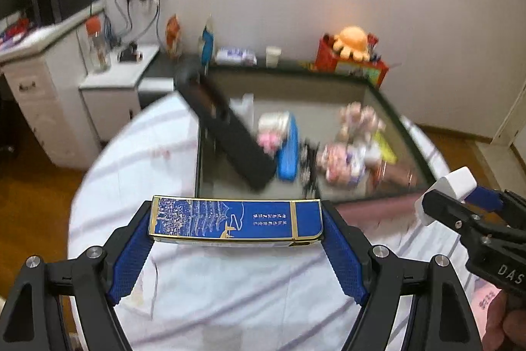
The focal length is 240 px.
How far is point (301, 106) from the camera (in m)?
0.369
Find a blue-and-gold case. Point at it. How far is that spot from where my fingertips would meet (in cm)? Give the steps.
Where the fingertips would meet: at (234, 202), depth ~ 13.1 cm
Blue-and-gold case: at (263, 223), depth ~ 9.8 cm
Forward = object depth - fingertip depth = 9.8 - 13.1 = -3.3 cm
Right of the fingertips ~ 1.3 cm
Down from the fingertips ~ 0.1 cm
Distance = sqrt(forward**2 + right**2 + down**2) = sqrt((-3.3)**2 + 1.3**2 + 0.1**2) = 3.5 cm
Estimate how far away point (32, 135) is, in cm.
120.6
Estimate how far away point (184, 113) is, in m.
0.341
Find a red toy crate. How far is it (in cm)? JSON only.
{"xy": [327, 60], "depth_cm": 100.2}
